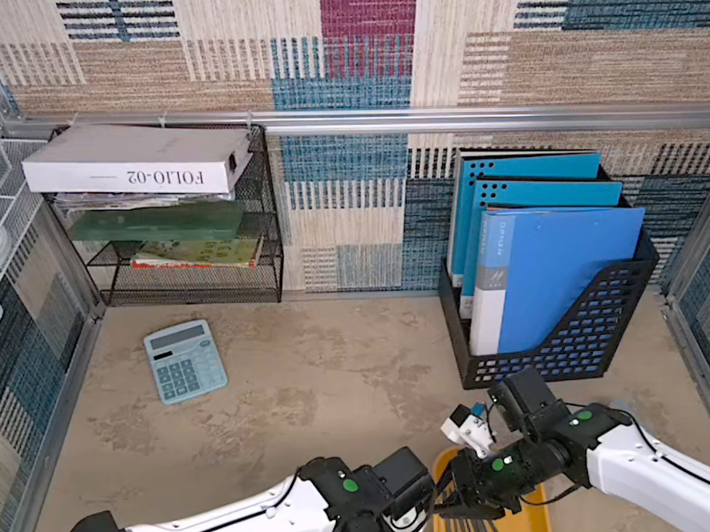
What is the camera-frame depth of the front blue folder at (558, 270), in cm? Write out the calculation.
Edges: (558, 207), (558, 332)
Physical size: about 19.9 cm
Size in the image = 332 - 207 = 125 px
Focal length: about 610 px
Distance = focal length * physical size / size in the image = 610 * 19.9 / 125 = 97.1 cm
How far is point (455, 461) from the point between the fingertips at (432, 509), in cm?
8.7
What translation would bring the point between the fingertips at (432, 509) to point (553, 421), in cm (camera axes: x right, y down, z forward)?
12.4, -13.1, -11.7
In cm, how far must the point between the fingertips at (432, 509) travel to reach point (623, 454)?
29.8
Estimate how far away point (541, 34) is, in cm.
87.8
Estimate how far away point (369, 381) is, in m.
1.100
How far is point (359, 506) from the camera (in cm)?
57.5
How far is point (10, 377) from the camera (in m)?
0.988
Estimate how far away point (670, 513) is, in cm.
54.2
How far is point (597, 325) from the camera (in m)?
0.990
